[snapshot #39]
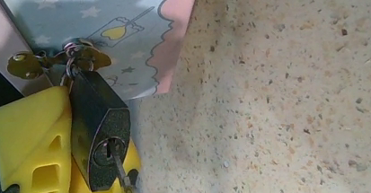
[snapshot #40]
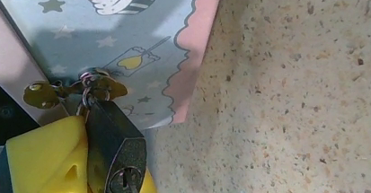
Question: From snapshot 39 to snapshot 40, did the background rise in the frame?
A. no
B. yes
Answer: A

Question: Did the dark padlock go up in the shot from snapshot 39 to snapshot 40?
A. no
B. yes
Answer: A

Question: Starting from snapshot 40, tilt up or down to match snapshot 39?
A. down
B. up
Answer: A

